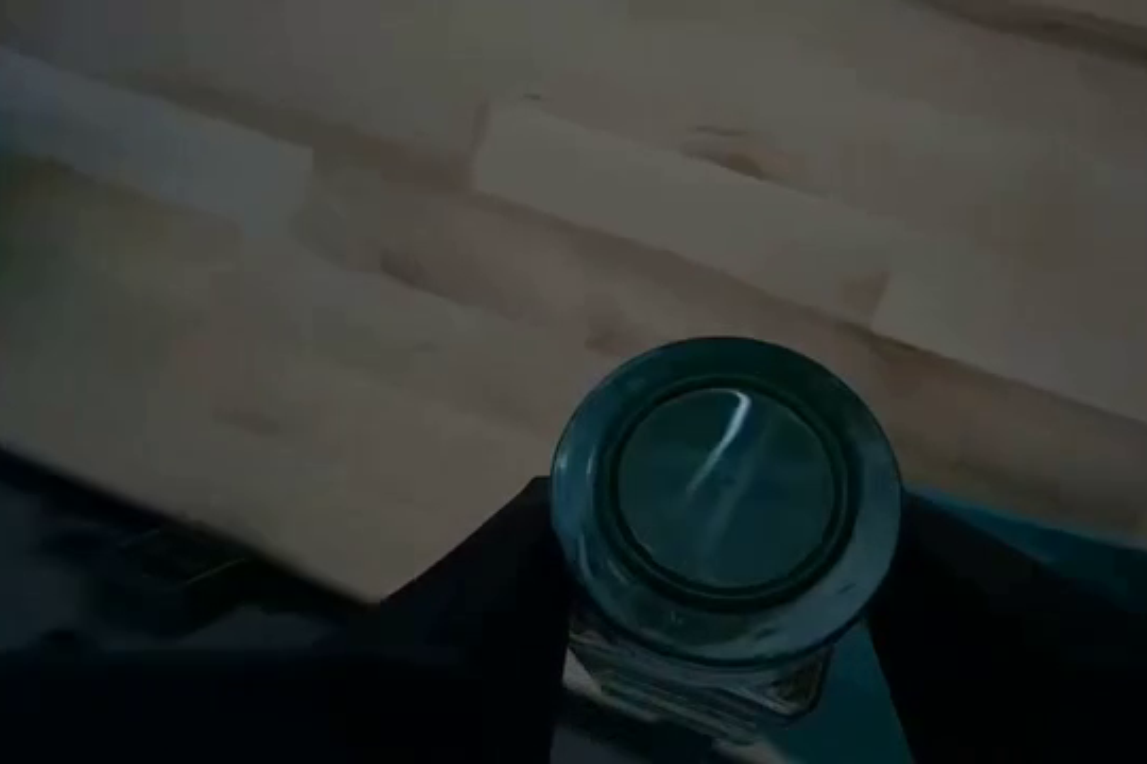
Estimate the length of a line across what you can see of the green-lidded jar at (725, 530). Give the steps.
True size ≈ 4.0 cm
Opposite edges: (556, 463), (873, 590)
Size in the image = √((873 − 556)² + (590 − 463)²) = 341 px
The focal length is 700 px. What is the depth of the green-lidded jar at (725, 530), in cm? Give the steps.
Depth = focal length × true size / size in the image = 700 × 4.0 / 341 = 8.2 cm
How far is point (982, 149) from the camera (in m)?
0.282
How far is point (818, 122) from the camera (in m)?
0.291
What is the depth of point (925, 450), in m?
0.292
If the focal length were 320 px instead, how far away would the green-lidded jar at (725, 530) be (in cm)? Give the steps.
Depth = focal length × true size / size in the image = 320 × 4.0 / 341 = 3.8 cm
